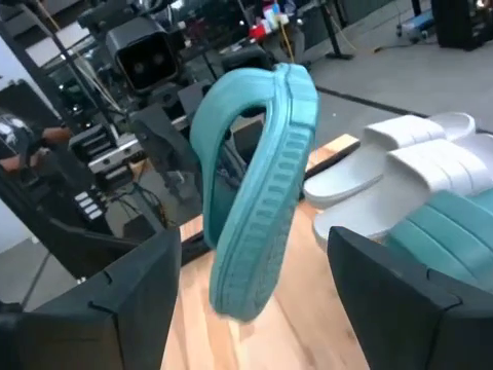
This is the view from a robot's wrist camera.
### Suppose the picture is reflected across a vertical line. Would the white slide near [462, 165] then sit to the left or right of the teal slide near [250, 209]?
left

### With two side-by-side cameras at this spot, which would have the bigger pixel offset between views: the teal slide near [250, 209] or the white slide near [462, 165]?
the teal slide

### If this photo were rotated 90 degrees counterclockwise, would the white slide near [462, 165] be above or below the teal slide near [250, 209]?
above

